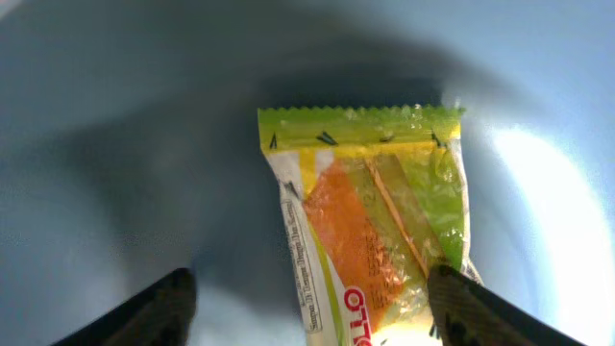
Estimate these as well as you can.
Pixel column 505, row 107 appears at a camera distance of 3.7 in.
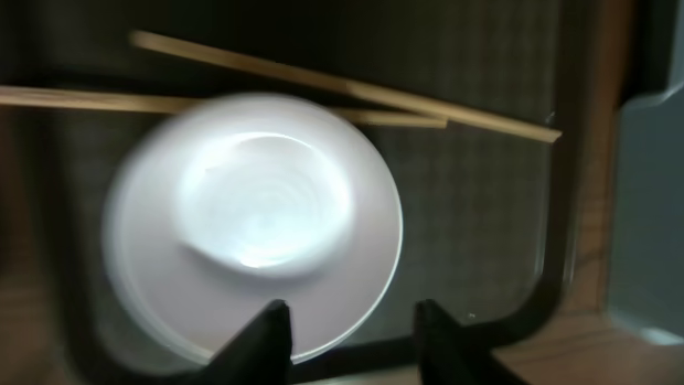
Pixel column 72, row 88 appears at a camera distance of 6.7 in.
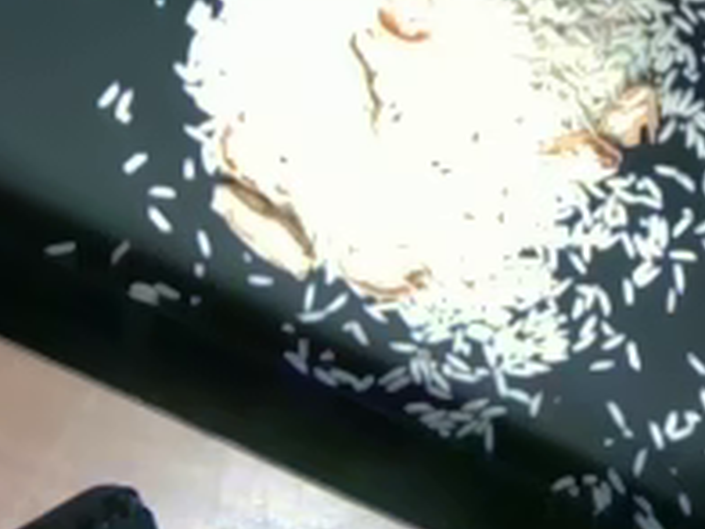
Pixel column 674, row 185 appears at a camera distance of 10.9 in.
